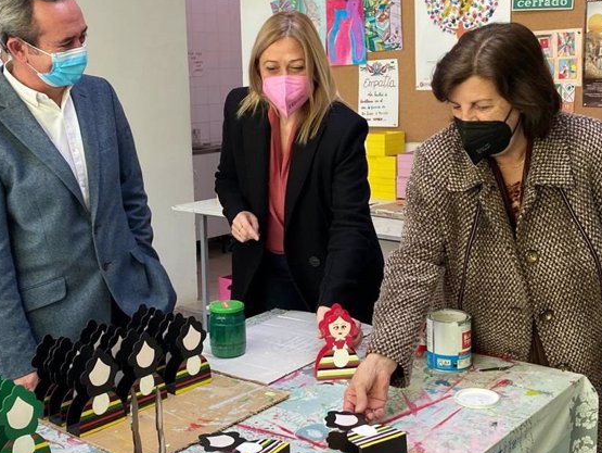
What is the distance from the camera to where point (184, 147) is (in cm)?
474

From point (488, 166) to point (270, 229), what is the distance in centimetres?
70

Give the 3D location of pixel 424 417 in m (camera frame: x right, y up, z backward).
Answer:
(0.21, -0.33, -1.34)

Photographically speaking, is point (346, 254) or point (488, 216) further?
point (346, 254)

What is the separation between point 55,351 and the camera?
1352 mm

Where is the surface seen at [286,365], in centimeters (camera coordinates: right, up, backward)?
(-3, -29, -161)

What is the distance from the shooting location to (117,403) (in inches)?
53.2

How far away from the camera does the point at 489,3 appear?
3.13 m

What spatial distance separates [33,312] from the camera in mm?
1709

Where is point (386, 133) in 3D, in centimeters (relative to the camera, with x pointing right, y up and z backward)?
(39, 42, -350)

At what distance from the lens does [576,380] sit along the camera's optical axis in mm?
1490

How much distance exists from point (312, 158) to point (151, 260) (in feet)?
1.59

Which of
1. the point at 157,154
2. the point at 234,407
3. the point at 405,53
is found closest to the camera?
the point at 234,407

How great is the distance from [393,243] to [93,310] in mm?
1950

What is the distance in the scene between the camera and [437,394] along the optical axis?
1.43 m

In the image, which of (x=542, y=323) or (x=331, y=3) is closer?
(x=542, y=323)

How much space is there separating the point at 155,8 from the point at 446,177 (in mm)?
3347

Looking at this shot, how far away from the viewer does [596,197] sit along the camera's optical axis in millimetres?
1471

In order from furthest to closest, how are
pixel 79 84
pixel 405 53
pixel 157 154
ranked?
pixel 157 154, pixel 405 53, pixel 79 84

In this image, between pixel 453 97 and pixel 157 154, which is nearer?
pixel 453 97

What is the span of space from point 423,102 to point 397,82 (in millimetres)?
167

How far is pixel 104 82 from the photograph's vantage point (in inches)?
77.4

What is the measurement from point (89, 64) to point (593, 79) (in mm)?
2607
